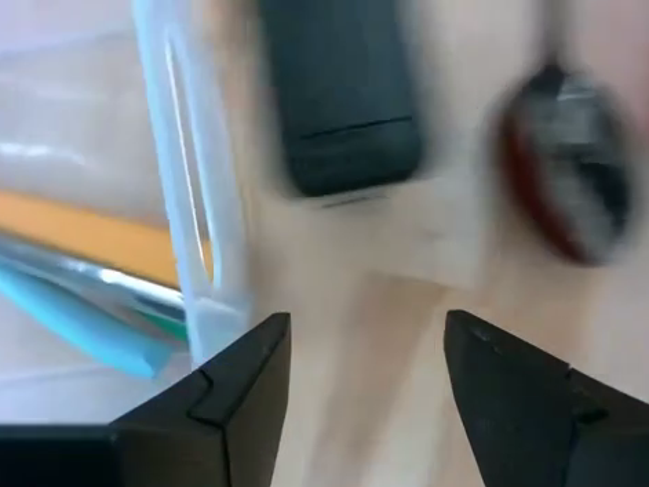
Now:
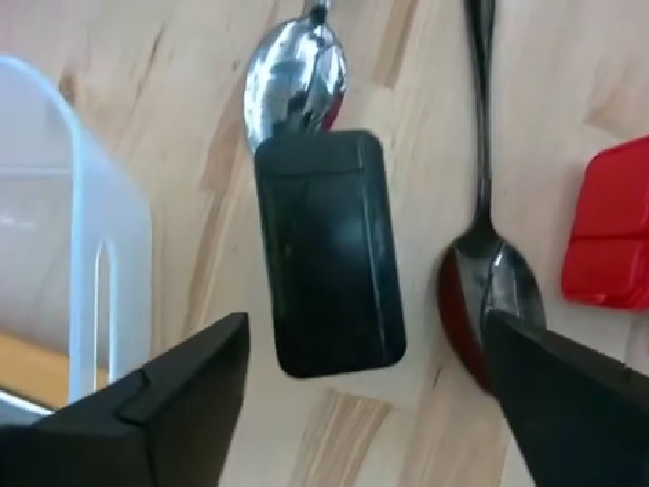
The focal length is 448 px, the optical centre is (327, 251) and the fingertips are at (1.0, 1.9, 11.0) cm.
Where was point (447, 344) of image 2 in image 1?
[511, 208]
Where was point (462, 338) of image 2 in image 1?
[529, 192]
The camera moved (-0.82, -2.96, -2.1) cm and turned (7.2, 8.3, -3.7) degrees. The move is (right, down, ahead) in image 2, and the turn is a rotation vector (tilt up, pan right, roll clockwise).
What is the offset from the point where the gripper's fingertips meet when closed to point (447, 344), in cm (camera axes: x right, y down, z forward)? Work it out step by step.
Match in image 1: (511, 208)
Lens distortion: small
Without the rotation = (511, 208) rotated by (-7.2, -8.3, 3.7) degrees = (439, 275)
Disparity in y = 275 - 344 = -69 px
Pixels from centre = 275 - 251 = 24 px
Depth = (focal length * move down - pixels from centre * move ahead) / disparity = (448 * (-2.96) - 24 * (-2.1)) / (-69) = (-1326.08 - (-50.4)) / (-69) = -1275.68 / (-69) = 18.5 cm
Right of the camera = (x - centre x) * depth / focal length = (447 - 327) * 18.5 / 448 = 5.0 cm
Down from the camera = (y - centre y) * depth / focal length = (344 - 251) * 18.5 / 448 = 3.8 cm
Offset = (right, down, depth) - fingertips = (5.0, 3.8, 18.5) - (1.0, 1.9, 11.0) = (4.0, 1.9, 7.5) cm
Between the fingers? no
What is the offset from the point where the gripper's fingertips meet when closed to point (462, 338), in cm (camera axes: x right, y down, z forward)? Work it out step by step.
Match in image 1: (529, 192)
Lens distortion: small
Without the rotation = (529, 192) rotated by (-7.2, -8.3, 3.7) degrees = (456, 261)
Disparity in y = 261 - 338 = -77 px
Pixels from centre = 261 - 251 = 10 px
Depth = (focal length * move down - pixels from centre * move ahead) / disparity = (448 * (-2.96) - 10 * (-2.1)) / (-77) = (-1326.08 - (-21)) / (-77) = -1305.08 / (-77) = 16.9 cm
Right of the camera = (x - centre x) * depth / focal length = (462 - 327) * 16.9 / 448 = 5.1 cm
Down from the camera = (y - centre y) * depth / focal length = (338 - 251) * 16.9 / 448 = 3.3 cm
Offset = (right, down, depth) - fingertips = (5.1, 3.3, 16.9) - (1.0, 1.9, 11.0) = (4.1, 1.4, 5.9) cm
Between the fingers? no
